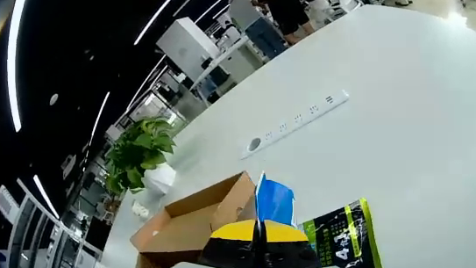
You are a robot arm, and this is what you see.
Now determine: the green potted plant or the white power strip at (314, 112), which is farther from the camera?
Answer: green potted plant
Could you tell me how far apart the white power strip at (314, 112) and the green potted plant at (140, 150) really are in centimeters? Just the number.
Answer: 58.3
